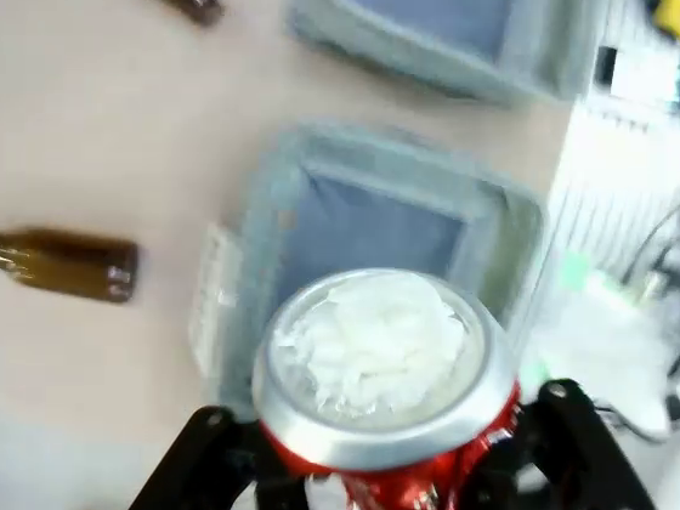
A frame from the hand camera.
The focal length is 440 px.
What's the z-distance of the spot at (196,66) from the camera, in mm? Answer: 324 millimetres
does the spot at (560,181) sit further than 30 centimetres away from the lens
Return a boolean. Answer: true
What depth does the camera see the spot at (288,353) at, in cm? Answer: 10.2 centimetres
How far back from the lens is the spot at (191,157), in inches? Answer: 13.6 inches
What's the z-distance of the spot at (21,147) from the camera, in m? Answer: 0.314 metres
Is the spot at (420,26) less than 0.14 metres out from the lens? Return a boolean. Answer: false
